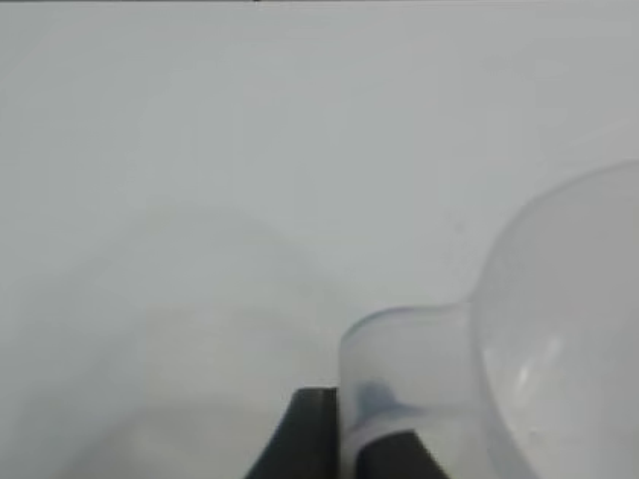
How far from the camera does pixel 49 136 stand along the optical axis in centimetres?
29.4

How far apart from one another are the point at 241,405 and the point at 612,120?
187 mm

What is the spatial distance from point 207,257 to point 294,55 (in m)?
0.113

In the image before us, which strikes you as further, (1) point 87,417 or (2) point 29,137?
(2) point 29,137

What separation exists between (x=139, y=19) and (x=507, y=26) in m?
0.160

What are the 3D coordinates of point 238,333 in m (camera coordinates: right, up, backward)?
(-0.025, -0.029, -0.243)

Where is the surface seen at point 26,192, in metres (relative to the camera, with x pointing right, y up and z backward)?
(-0.100, 0.016, -0.277)

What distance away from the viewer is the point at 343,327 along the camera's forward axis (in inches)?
9.63

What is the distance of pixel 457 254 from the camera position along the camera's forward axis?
0.263 meters

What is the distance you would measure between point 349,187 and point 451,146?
0.148 ft

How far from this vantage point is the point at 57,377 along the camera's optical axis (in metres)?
0.233

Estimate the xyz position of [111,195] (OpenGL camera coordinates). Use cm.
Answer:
(-7.2, 1.5, -27.7)

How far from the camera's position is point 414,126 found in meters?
0.304

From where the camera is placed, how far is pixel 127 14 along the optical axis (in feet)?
1.142

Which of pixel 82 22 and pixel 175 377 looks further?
pixel 82 22

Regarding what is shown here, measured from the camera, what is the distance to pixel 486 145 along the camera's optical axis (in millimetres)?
298

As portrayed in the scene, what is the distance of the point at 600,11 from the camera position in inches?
13.84

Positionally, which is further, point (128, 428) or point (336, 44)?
point (336, 44)

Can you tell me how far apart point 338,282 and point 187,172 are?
7.2 cm

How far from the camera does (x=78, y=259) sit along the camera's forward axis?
0.851ft

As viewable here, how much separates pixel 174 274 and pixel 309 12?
154mm
